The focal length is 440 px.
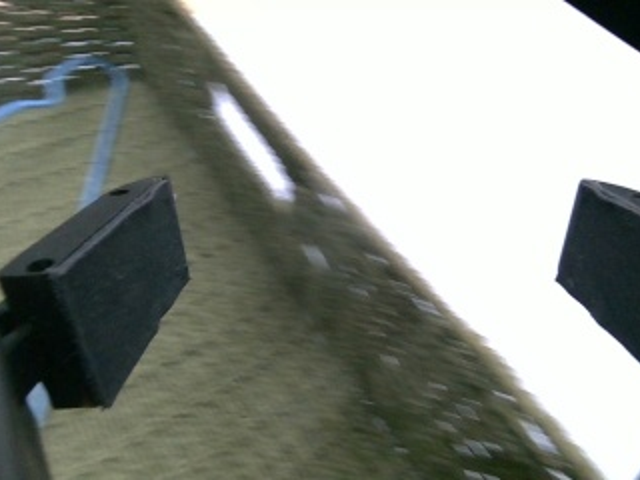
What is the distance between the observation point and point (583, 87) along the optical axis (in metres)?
0.474

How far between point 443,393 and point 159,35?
0.259m

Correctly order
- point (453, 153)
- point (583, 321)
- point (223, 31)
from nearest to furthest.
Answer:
point (583, 321) < point (453, 153) < point (223, 31)

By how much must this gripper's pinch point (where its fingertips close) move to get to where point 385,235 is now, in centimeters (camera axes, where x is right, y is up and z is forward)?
(1.1, -0.3, 4.5)

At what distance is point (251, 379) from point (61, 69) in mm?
268

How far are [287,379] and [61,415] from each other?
0.104 meters

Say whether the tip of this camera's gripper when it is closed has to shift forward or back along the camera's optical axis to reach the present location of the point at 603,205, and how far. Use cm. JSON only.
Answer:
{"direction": "back", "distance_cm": 2.9}

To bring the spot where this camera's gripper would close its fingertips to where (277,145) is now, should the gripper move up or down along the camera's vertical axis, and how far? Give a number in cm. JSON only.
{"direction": "up", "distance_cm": 3.5}

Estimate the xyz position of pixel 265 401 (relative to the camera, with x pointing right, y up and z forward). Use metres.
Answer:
(-0.027, -0.081, 0.221)

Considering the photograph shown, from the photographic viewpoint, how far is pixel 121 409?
20.9cm

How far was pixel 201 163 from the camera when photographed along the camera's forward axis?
307mm

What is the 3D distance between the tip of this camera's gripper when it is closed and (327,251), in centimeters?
8.7

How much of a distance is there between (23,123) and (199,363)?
21.3 centimetres

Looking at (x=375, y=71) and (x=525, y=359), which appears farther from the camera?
(x=375, y=71)

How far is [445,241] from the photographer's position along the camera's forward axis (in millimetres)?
308

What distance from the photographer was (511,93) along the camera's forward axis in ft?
1.442

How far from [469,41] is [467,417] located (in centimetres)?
46.0

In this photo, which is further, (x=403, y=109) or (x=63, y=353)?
(x=403, y=109)

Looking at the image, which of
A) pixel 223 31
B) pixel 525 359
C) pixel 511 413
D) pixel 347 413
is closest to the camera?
pixel 511 413

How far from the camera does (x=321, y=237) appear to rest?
0.631ft

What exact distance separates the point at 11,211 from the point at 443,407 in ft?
0.857

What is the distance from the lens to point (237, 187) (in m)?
0.270

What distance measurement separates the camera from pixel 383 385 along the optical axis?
8.06 inches

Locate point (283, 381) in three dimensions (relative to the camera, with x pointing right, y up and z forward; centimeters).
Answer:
(-1.9, -7.4, 22.8)

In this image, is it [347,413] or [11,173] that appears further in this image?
[11,173]

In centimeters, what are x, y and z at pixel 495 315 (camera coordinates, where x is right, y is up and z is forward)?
(11.5, -4.9, 27.7)

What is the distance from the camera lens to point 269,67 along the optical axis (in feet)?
1.288
